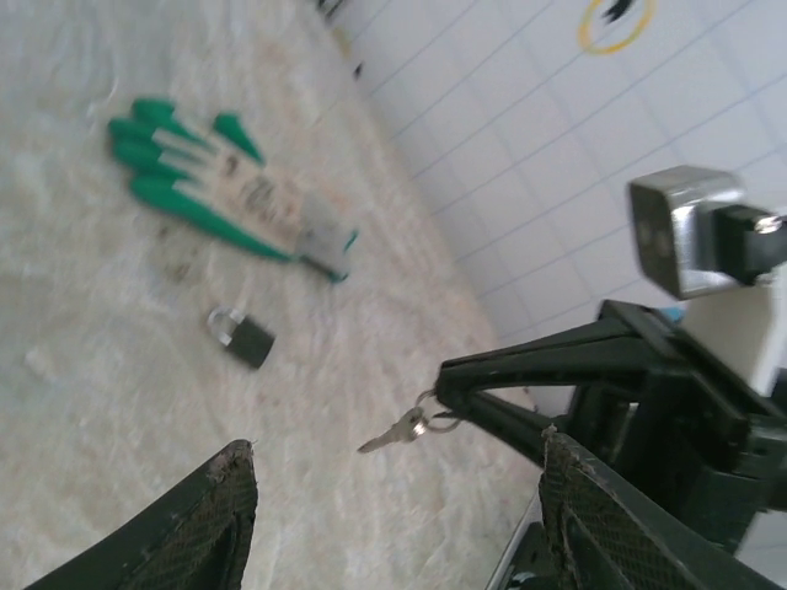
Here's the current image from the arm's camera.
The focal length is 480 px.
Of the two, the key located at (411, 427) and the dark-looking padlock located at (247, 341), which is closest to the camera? the key
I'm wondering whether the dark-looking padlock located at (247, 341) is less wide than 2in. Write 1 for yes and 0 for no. 1
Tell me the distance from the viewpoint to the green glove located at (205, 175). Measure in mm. around 371mm
